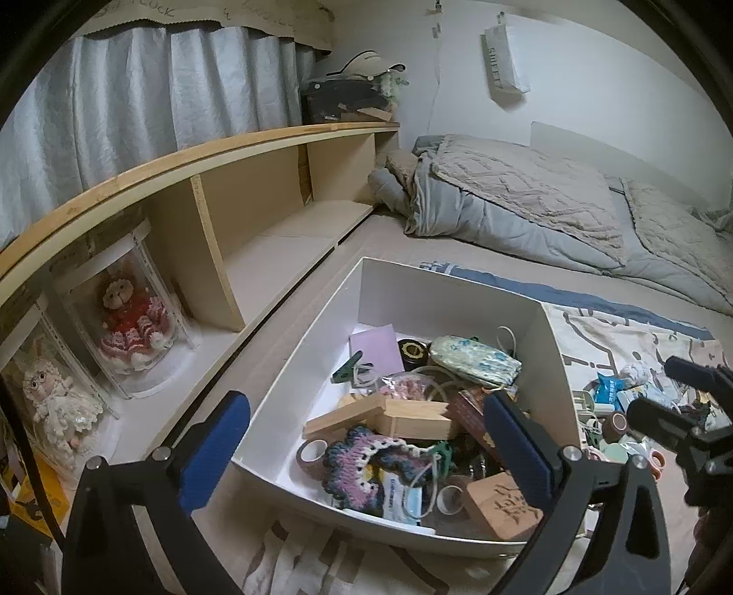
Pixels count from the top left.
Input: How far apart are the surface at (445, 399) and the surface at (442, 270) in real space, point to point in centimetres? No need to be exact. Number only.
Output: 33
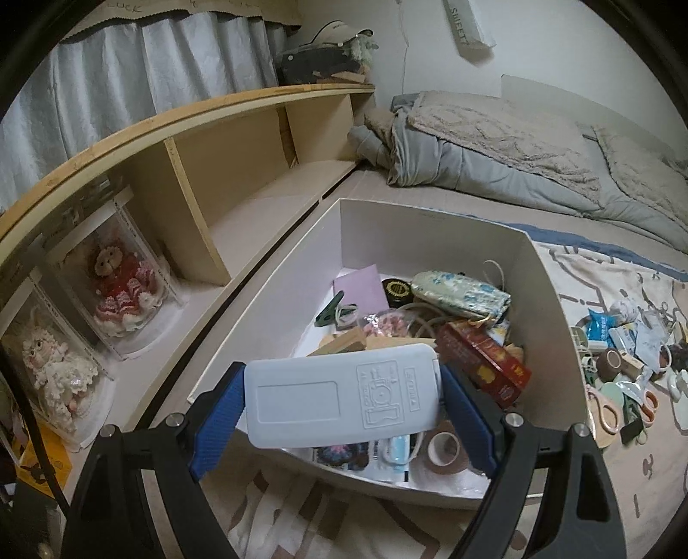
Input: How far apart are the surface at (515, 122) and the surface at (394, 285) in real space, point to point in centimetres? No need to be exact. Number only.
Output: 73
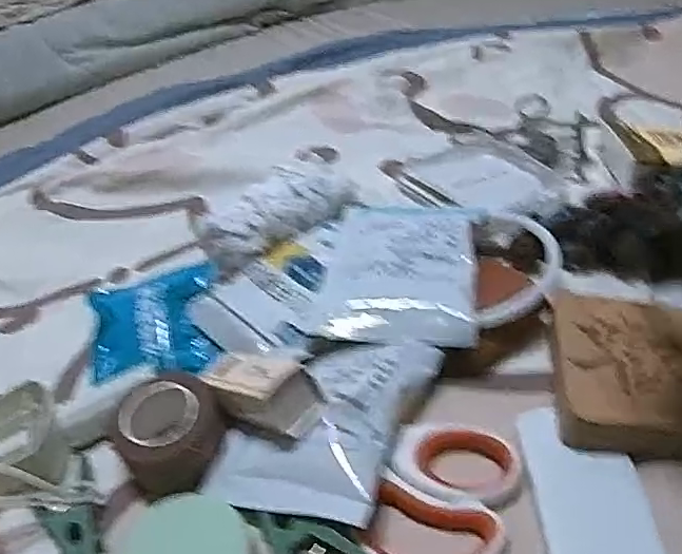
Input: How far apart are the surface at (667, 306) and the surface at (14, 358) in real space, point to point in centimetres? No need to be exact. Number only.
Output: 29
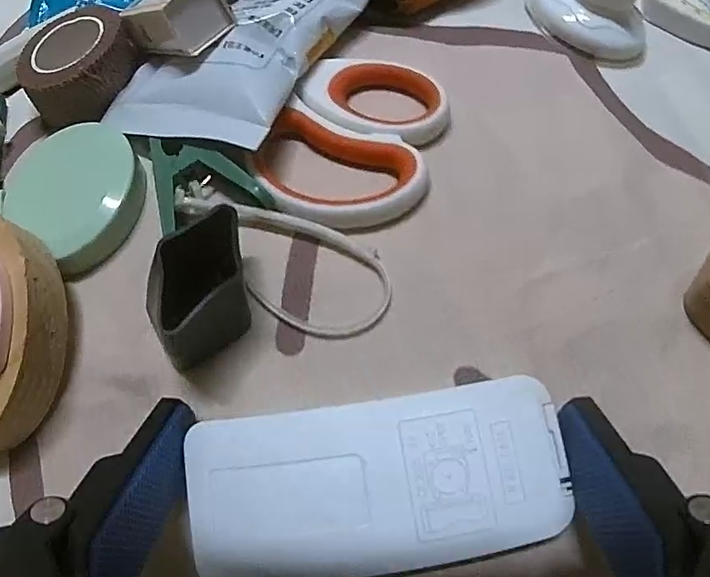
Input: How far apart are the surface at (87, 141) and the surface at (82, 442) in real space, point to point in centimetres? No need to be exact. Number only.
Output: 8
